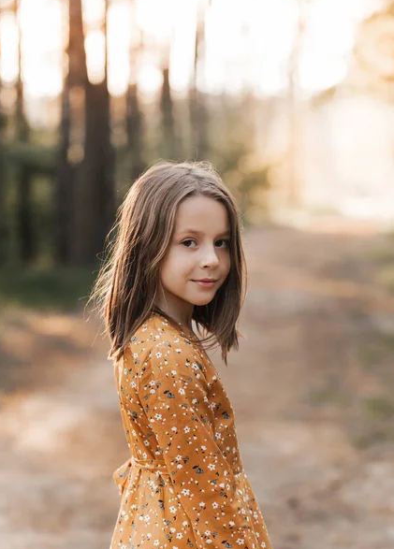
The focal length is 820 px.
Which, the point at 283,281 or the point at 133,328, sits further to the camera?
the point at 283,281

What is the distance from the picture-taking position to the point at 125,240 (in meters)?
2.08

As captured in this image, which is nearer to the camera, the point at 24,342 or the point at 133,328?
the point at 133,328

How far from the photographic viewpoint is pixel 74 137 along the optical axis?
16.6m

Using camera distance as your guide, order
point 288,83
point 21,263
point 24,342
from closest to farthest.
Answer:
point 24,342 < point 21,263 < point 288,83

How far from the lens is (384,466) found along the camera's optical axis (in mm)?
6139

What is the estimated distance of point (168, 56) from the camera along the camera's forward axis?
27.8m

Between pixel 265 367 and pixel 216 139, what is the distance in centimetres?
2383

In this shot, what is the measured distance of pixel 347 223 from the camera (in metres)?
27.6

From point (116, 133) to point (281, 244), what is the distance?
5329 millimetres

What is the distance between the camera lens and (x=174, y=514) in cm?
191

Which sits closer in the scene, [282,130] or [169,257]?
[169,257]

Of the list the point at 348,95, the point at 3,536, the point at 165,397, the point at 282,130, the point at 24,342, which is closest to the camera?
the point at 165,397

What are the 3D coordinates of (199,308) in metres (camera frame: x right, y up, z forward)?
(0.01, -0.09, 2.24)

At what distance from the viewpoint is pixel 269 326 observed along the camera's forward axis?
1169cm

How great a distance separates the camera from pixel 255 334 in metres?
11.2

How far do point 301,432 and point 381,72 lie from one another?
6.18 meters

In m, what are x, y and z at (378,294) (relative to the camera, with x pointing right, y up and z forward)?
(3.02, -0.33, 13.56)

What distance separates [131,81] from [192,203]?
2205 cm

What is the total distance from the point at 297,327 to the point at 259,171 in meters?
16.5

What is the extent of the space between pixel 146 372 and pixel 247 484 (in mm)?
453

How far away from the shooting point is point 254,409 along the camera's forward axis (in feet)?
25.8

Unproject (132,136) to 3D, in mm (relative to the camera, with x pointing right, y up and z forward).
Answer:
(-1609, 3452, 20313)
